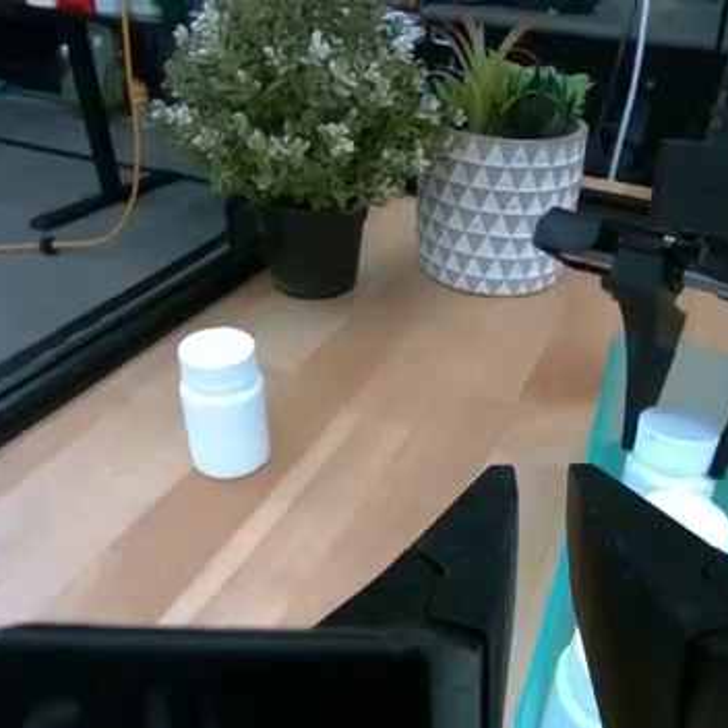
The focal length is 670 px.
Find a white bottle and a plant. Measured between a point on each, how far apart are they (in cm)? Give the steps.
White bottle: pixel (226, 412), depth ~ 33.2 cm
Plant: pixel (302, 110), depth ~ 41.0 cm
Difference across the image ~ 18.3 cm
Depth difference = 41.0 - 33.2 = 7.8 cm
Straight-line distance = sqrt(difference across the image**2 + depth difference**2) = sqrt(18.3**2 + 7.8**2) = 19.9 cm
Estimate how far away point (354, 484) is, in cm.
35.5
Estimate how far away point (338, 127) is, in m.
0.392
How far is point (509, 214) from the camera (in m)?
0.506
